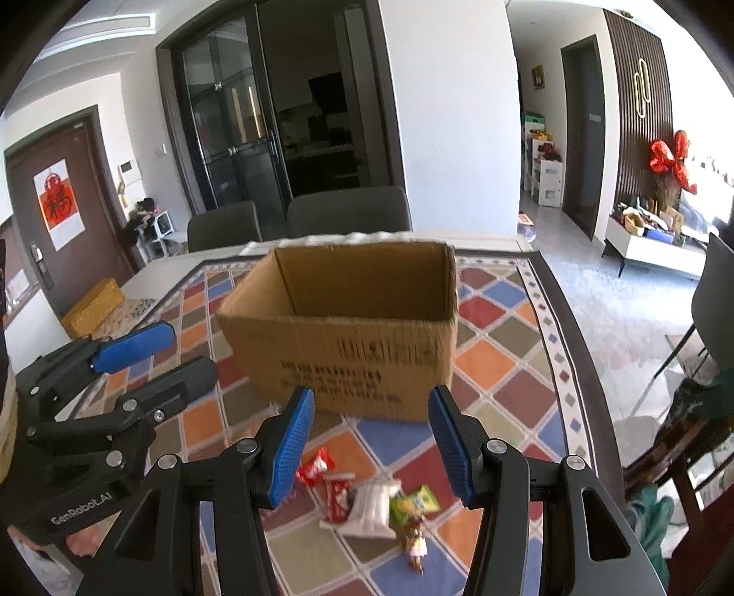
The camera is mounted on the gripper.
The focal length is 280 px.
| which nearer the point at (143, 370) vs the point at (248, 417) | The point at (248, 417). |
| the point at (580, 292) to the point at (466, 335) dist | 1.69m. |
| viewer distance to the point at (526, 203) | 2.85m. |
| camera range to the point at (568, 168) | 2.28m. |
